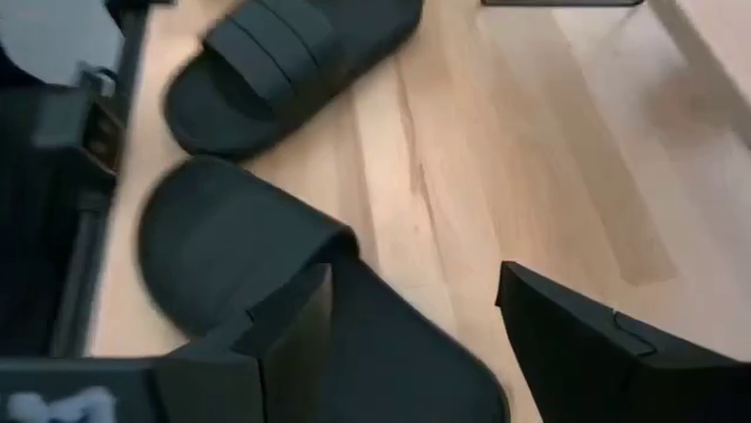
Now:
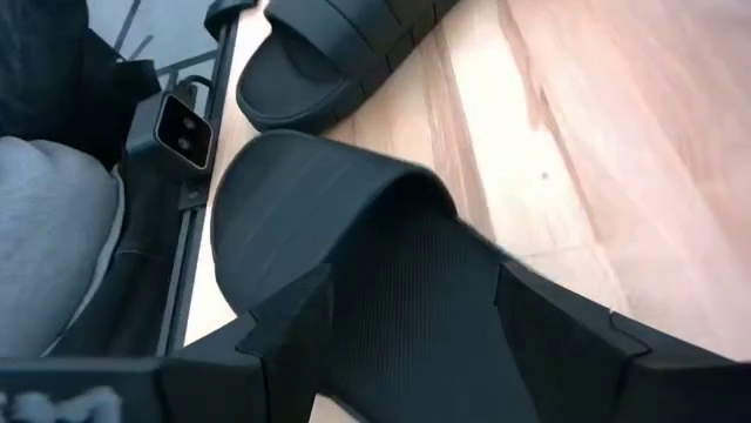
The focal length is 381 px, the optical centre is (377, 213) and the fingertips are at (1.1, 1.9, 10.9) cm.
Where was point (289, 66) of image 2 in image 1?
[217, 93]
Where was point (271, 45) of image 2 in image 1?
[198, 67]
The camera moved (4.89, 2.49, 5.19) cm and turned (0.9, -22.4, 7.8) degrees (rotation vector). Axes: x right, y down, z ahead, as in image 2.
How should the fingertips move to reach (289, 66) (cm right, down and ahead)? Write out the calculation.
Match in image 1: (217, 93)
Lens distortion: small
With the camera's turn undone = (217, 93) rotated by (-0.9, 22.4, -7.8) degrees = (362, 121)
Parallax in x = 362 - 289 = 73 px
Pixels from centre = 362 - 377 = -15 px
Depth = (focal length × move right - pixels from centre × move ahead) / parallax = (381 × 4.89 - (-15) × 5.19) / 73 = (1863.09 - (-77.85)) / 73 = 1940.94 / 73 = 26.6 cm
Right of the camera = (x - centre x) × depth / focal length = (289 - 377) × 26.6 / 381 = -6.1 cm
Down from the camera = (y - centre y) × depth / focal length = (66 - 213) × 26.6 / 381 = -10.3 cm
From the fingertips = (right, down, depth) - fingertips = (-6.1, -10.3, 26.6) - (1.1, 1.9, 10.9) = (-7.2, -12.2, 15.7) cm
Between the fingers? no
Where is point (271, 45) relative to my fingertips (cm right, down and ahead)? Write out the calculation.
Match in image 1: (198, 67)
Lens distortion: small
With the camera's turn undone = (198, 67) rotated by (-0.9, 22.4, -7.8) degrees = (343, 102)
Parallax in x = 343 - 271 = 72 px
Pixels from centre = 343 - 377 = -34 px
Depth = (focal length × move right - pixels from centre × move ahead) / parallax = (381 × 4.89 - (-34) × 5.19) / 72 = (1863.09 - (-176.46)) / 72 = 2039.55 / 72 = 28.3 cm
Right of the camera = (x - centre x) × depth / focal length = (271 - 377) × 28.3 / 381 = -7.9 cm
Down from the camera = (y - centre y) × depth / focal length = (45 - 213) × 28.3 / 381 = -12.5 cm
From the fingertips = (right, down, depth) - fingertips = (-7.9, -12.5, 28.3) - (1.1, 1.9, 10.9) = (-9.0, -14.4, 17.4) cm
Between the fingers? no
